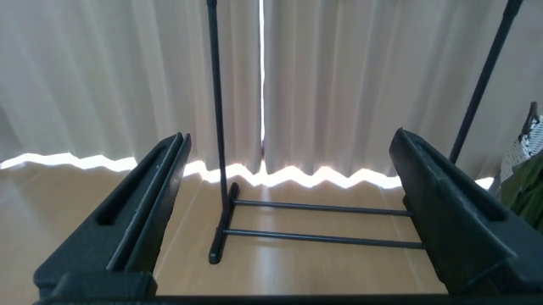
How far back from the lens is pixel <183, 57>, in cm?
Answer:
It's roughly 111.9 centimetres from the lens.
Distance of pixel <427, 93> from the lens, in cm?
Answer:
About 107.2 centimetres from the camera.
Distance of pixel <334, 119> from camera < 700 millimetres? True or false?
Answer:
False.
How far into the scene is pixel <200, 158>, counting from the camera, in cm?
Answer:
Its depth is about 135.9 centimetres.
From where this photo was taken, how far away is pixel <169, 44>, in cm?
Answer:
The depth is 108.4 centimetres.
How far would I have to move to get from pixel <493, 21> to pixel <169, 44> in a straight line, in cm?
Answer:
Looks like 115.0 centimetres.
